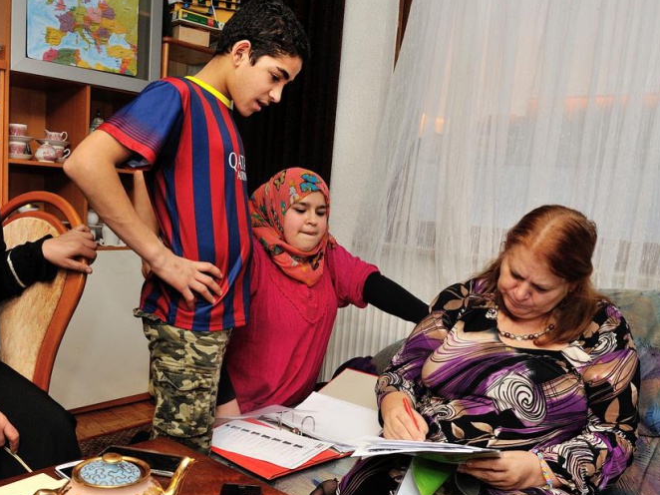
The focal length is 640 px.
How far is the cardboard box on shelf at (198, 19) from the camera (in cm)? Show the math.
Opposite edges: (171, 13), (224, 24)
Real size ≈ 26.2 cm
Apparent size = √((224 - 171)² + (24 - 13)²) = 54 px
Depth = focal length × real size / apparent size = 640 × 26.2 / 54 = 310.5 cm
